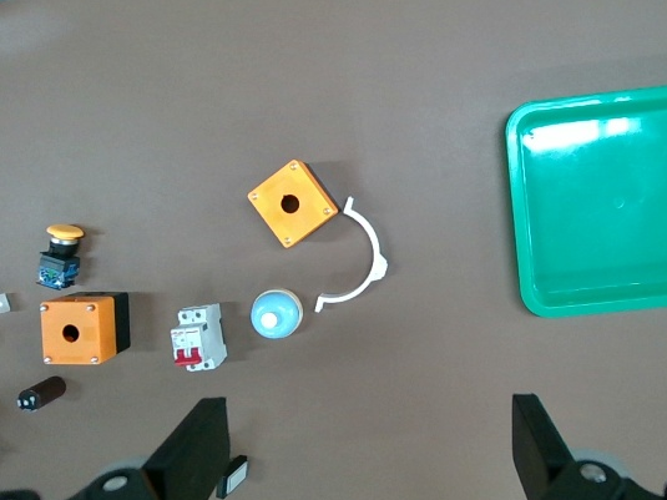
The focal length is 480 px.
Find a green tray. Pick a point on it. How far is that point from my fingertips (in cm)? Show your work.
Where the fingertips would meet: pixel (370, 404), depth ≈ 16.4 cm
Green tray: pixel (652, 192), depth ≈ 60.1 cm
Forward = object depth - fingertip depth = 60.1 - 16.4 = 43.7 cm
Right of the fingertips ≈ 32.5 cm
Down from the fingertips ≈ -10.5 cm
Distance = √(forward² + right² + down²) = √(43.7² + 32.5² + (-10.5)²) = 55.5 cm
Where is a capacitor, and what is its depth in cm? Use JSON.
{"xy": [38, 395], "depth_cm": 60.5}
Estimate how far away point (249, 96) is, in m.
0.614
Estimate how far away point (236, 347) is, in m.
0.641
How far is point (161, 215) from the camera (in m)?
0.630
